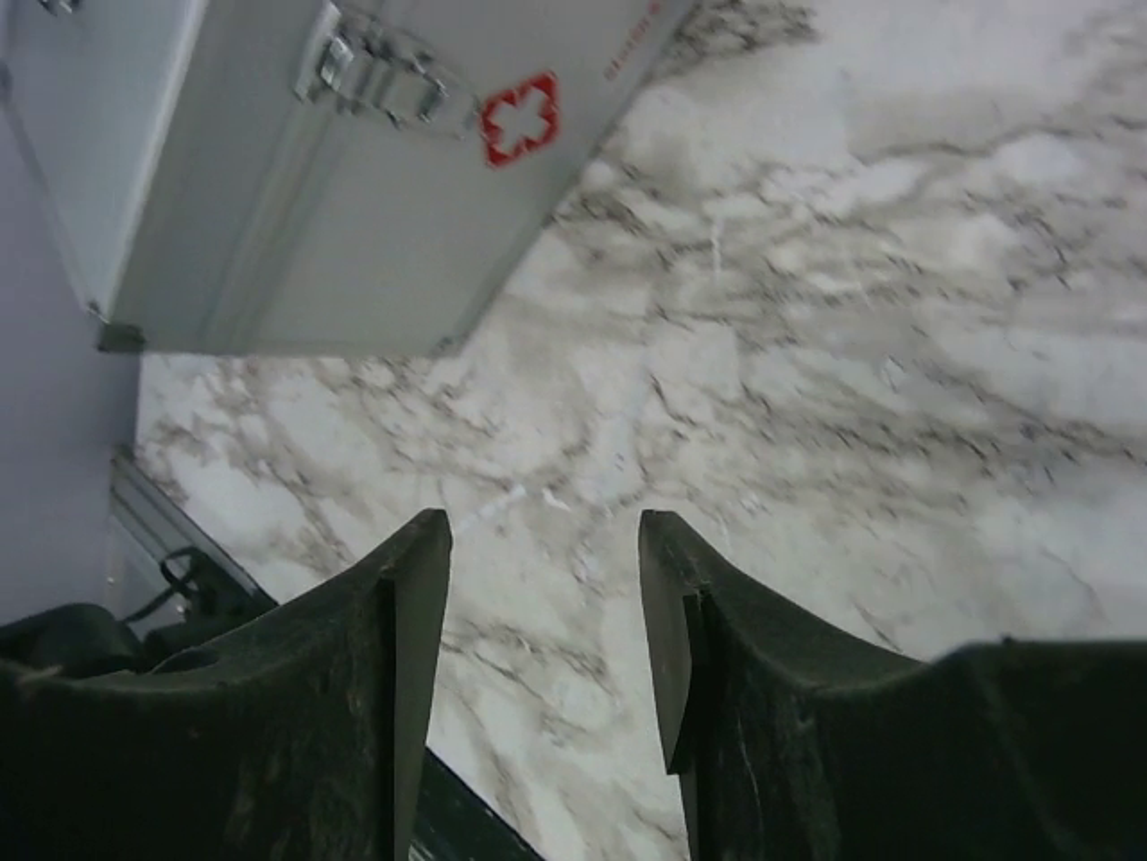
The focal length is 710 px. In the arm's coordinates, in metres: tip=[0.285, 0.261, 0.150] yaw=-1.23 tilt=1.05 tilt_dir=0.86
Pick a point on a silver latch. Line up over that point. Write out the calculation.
Silver latch: pixel (377, 70)
Going straight down, the gripper lands at: (795, 474)
Error right in the image ≈ -0.083 m
Error up in the image ≈ 0.126 m
Image right, in the arm's axes = (cos(yaw), sin(yaw)) = (cos(-1.23), sin(-1.23)) = (0.334, -0.942)
Image up, in the arm's axes = (-sin(yaw), cos(yaw)) = (0.942, 0.334)
Move = error right × image right + error up × image up = -0.083 × (0.334, -0.942) + 0.126 × (0.942, 0.334) = (0.091, 0.120) m
New position = tip + move = (0.285, 0.261) + (0.091, 0.120) = (0.376, 0.381) m
Length of the move = √(0.091² + 0.120²) = 0.151 m
Lined up already (within 0.02 m)? 0.151 ≥ 0.02, so no
